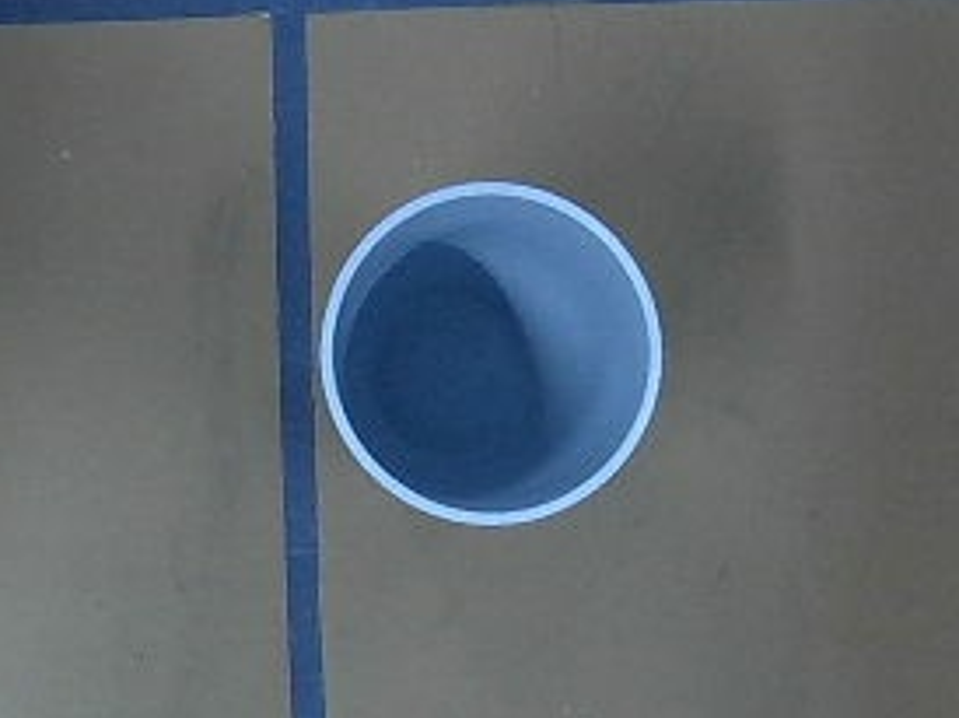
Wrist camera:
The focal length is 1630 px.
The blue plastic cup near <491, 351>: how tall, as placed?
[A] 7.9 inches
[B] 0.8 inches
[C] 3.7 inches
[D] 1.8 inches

[C] 3.7 inches

